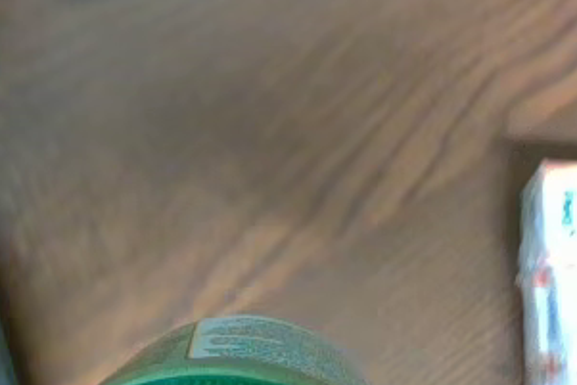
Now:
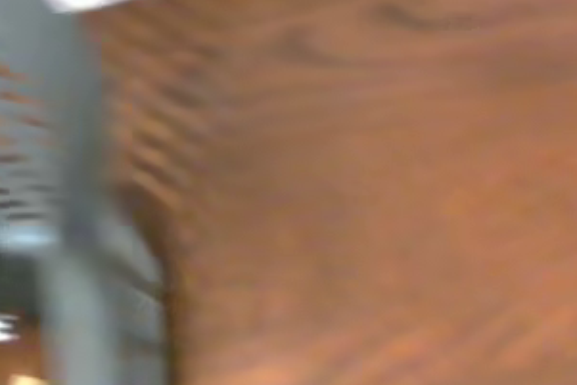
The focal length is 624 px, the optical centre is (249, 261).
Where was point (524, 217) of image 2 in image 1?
[343, 69]
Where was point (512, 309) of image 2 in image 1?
[361, 160]
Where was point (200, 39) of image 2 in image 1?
out of view
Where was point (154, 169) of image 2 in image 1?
out of view
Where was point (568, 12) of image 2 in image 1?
out of view
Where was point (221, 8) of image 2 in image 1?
out of view
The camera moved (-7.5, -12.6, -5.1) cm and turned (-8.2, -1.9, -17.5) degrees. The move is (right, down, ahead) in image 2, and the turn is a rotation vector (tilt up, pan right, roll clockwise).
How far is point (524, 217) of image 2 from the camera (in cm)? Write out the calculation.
Same point in image 1: (343, 69)
Lens distortion: small
Corrected for the turn = (343, 69) rotated by (8.2, 1.9, 17.5) degrees = (440, 9)
Shift in y = 9 - 217 = -208 px
Pixels from centre = 9 - 261 = -252 px
Depth = (focal length * move down - pixels from centre * move ahead) / shift = (624 * (-12.6) - (-252) * (-5.1)) / (-208) = (-7862.4 - 1285.2) / (-208) = -9147.6 / (-208) = 44.0 cm
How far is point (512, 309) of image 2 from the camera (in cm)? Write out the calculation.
Same point in image 1: (361, 160)
Lens distortion: small
Corrected for the turn = (361, 160) rotated by (8.2, 1.9, 17.5) degrees = (426, 110)
Shift in y = 110 - 309 = -199 px
Pixels from centre = 110 - 261 = -151 px
Depth = (focal length * move down - pixels from centre * move ahead) / shift = (624 * (-12.6) - (-151) * (-5.1)) / (-199) = (-7862.4 - 770.1) / (-199) = -8632.5 / (-199) = 43.4 cm
